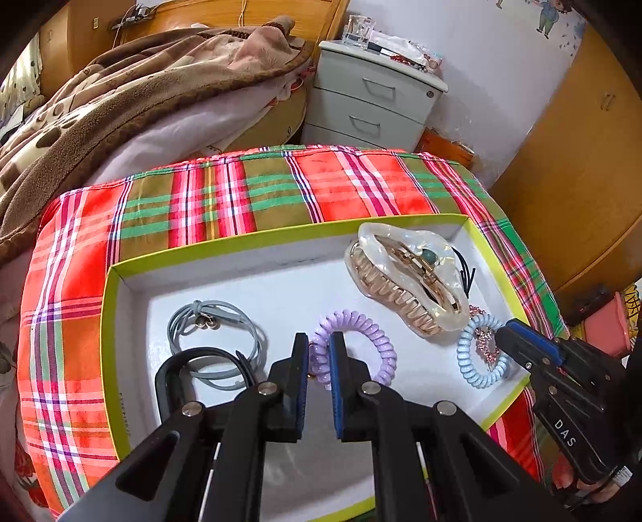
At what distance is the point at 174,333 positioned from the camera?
12.4 centimetres

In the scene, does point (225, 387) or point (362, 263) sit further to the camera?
point (362, 263)

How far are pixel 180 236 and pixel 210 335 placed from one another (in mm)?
79

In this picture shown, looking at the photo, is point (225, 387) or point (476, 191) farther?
point (476, 191)

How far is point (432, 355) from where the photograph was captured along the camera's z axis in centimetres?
15.2

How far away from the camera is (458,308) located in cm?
13.7

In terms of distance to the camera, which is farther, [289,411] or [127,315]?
[127,315]

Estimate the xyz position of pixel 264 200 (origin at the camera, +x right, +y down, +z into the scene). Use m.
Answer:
(-0.042, -0.060, 0.186)

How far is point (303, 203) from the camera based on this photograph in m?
0.191

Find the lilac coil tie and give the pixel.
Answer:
(361, 341)

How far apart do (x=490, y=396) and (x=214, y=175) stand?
297 millimetres

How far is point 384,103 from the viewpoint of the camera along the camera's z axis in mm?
612

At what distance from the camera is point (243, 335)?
0.135 metres

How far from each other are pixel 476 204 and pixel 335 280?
0.794ft

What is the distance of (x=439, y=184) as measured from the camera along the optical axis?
26.5 centimetres

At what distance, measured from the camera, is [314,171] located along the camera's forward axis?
0.218 metres

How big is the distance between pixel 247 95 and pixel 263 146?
19.5cm

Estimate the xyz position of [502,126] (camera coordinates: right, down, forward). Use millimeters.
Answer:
(936, -756, 803)
